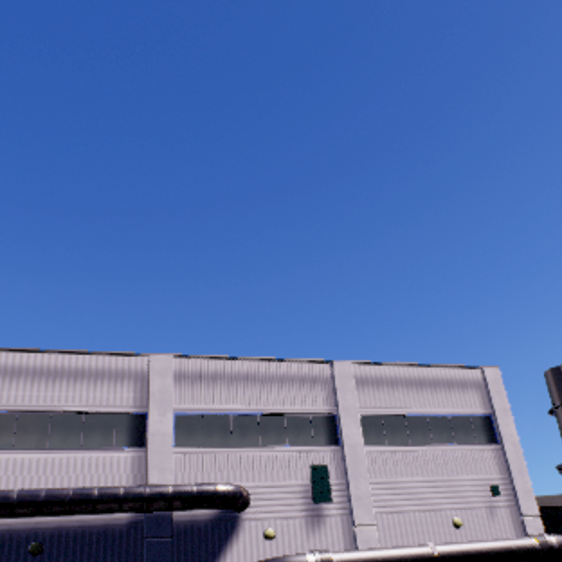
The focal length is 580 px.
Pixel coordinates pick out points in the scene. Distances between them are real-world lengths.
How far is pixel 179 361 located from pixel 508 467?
51.3 ft

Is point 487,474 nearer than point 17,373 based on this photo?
No

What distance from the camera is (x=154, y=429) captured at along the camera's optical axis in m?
22.3

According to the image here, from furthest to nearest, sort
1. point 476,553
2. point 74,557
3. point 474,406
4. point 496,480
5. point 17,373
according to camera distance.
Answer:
point 474,406 → point 496,480 → point 17,373 → point 476,553 → point 74,557

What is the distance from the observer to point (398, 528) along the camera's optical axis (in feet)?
72.7

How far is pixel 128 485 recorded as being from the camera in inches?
827

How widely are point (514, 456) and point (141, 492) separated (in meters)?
16.7

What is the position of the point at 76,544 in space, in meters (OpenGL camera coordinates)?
(-7.07, -9.45, -19.43)

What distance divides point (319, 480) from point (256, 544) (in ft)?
11.9

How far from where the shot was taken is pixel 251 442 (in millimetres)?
23197

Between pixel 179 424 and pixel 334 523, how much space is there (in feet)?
24.3

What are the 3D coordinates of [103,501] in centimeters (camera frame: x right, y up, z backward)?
(-608, -790, -1944)

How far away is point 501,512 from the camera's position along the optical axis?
77.3 feet

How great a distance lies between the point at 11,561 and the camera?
18743mm

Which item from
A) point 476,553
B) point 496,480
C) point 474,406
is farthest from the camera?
point 474,406

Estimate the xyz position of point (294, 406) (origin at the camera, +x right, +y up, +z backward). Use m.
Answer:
(0.64, -5.80, -24.48)

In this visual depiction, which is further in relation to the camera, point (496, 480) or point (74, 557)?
point (496, 480)

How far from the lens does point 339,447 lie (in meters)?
23.8

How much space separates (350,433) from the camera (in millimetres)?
24053

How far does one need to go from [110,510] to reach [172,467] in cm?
282

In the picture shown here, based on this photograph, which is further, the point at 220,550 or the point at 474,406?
the point at 474,406

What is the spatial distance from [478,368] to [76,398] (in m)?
18.6

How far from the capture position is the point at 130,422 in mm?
22626
